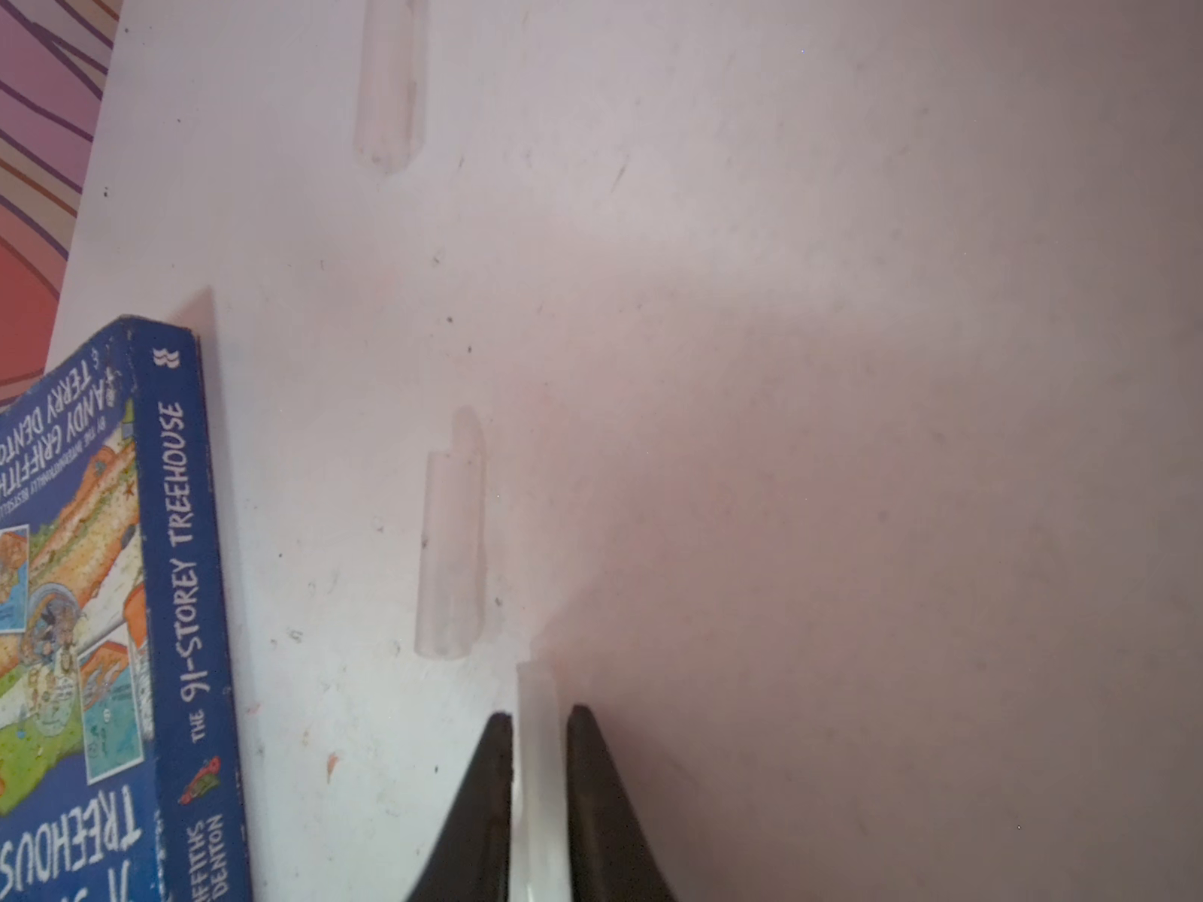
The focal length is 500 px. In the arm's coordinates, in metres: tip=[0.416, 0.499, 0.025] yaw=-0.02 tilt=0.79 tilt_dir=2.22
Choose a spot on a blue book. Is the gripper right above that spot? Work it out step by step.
Blue book: pixel (99, 762)
Spot straight below the gripper: (546, 737)
Offset right in the picture: about -0.157 m
Offset up in the picture: about -0.035 m
Picture right, in the arm's axes = (cos(yaw), sin(yaw)) = (cos(-0.02), sin(-0.02)) = (1.000, -0.020)
Picture up, in the arm's axes = (-sin(yaw), cos(yaw)) = (0.020, 1.000)
Move = offset right * picture right + offset up * picture up = -0.157 * (1.000, -0.020) + (-0.035) * (0.020, 1.000) = (-0.158, -0.032) m
New position = tip + move = (0.416, 0.499) + (-0.158, -0.032) = (0.258, 0.467) m
Length of the move = sqrt((-0.158)^2 + (-0.032)^2) = 0.161 m
Lined up (within 0.02 m)? 0.161 >= 0.02, so no
